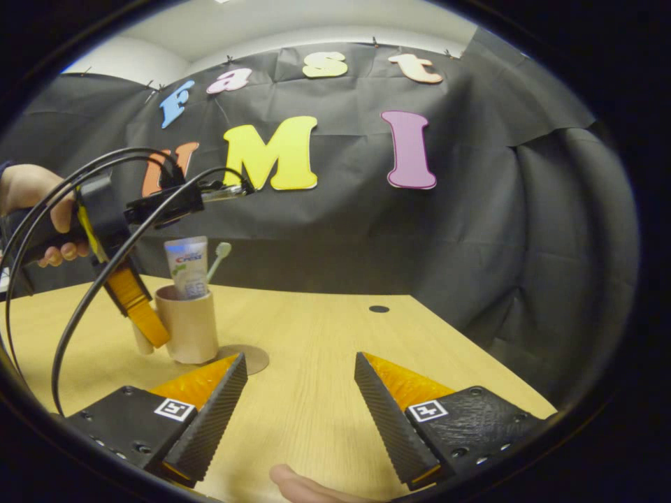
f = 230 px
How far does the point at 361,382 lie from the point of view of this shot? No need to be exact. 13 cm
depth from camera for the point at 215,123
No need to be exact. 68 cm
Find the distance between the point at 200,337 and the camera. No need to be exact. 24 cm
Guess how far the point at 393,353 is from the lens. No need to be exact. 33 cm
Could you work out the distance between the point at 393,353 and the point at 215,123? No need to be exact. 105 cm
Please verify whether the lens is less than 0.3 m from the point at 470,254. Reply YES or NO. NO
